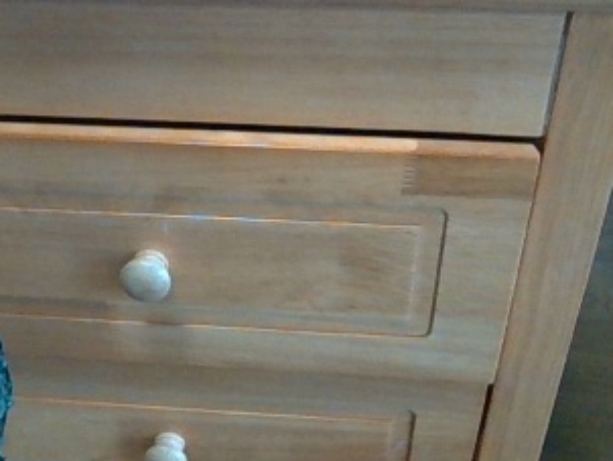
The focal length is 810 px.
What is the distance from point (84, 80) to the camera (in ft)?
1.209

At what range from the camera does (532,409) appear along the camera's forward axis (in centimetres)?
49.0

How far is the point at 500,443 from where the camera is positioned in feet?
1.668

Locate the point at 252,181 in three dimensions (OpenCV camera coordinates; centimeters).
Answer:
(-2.7, -2.4, 39.7)

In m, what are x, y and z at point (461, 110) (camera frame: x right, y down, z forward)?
(0.071, -0.055, 0.373)

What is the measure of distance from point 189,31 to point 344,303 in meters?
0.172

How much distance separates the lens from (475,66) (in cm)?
35.9

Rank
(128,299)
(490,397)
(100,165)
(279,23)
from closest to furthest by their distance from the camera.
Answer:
1. (279,23)
2. (100,165)
3. (128,299)
4. (490,397)

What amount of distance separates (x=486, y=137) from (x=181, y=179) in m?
0.149

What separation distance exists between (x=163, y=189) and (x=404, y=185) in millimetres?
119

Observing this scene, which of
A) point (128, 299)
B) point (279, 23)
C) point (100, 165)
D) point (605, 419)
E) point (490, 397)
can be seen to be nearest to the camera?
point (279, 23)

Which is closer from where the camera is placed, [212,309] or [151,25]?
[151,25]

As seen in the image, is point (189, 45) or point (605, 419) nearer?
point (189, 45)

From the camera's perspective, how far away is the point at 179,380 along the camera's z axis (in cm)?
48.5

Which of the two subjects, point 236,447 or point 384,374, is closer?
point 384,374

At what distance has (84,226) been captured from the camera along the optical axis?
414 millimetres

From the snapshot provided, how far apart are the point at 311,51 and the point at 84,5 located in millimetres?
102

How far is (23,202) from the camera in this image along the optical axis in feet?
1.334

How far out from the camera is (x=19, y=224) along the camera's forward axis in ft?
1.363

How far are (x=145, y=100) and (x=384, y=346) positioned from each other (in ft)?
0.635

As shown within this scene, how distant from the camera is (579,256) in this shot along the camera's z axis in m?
0.422

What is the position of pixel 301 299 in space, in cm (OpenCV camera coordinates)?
(-0.3, 3.7, 44.2)
